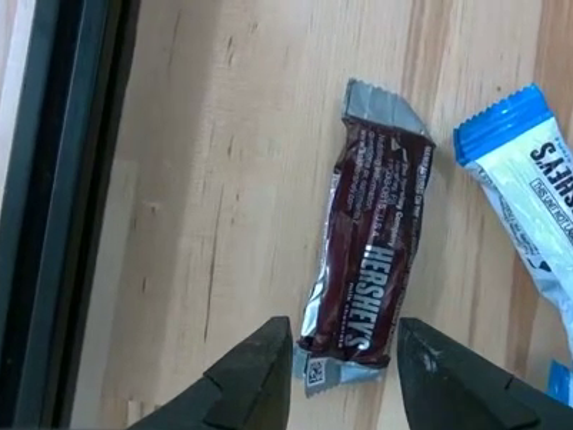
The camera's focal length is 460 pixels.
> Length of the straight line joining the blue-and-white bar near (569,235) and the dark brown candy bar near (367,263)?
5.5 centimetres
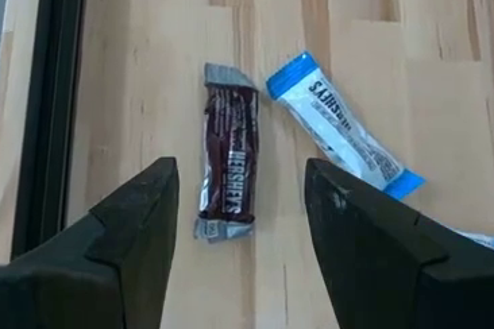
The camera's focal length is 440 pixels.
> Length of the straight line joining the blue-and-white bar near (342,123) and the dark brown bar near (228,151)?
5.9 centimetres
